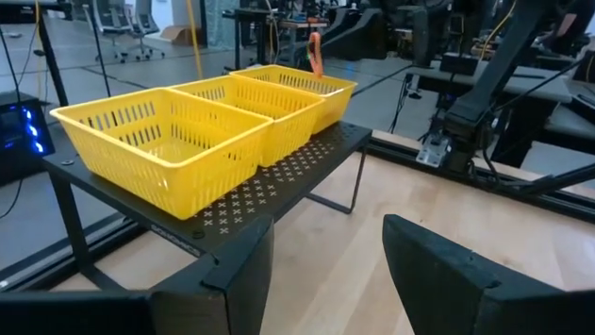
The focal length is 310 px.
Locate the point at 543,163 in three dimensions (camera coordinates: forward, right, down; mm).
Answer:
(903, 743, -11)

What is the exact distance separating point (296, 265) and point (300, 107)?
0.207 meters

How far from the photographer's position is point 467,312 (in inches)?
2.39

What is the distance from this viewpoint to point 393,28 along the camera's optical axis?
0.355 m

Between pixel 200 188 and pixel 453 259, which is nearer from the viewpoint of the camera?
pixel 453 259

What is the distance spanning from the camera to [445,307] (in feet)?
0.223

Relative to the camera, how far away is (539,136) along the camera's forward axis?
885 millimetres

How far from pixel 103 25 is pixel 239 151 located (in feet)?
19.110

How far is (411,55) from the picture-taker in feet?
1.151

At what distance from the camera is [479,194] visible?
2.004 ft

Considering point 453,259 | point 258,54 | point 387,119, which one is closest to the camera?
point 453,259

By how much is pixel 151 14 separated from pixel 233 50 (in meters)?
1.538

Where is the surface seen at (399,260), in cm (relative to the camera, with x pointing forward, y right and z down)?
(9.1, 3.1, 2.8)

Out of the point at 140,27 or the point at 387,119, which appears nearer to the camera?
the point at 387,119

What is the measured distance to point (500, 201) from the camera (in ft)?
1.952

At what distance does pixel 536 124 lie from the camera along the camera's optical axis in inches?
34.61

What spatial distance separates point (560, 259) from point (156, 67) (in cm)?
527.3

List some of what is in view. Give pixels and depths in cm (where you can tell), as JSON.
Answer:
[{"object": "orange rubber band", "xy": [314, 50]}, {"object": "yellow basket", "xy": [206, 130], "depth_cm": 31.5}]
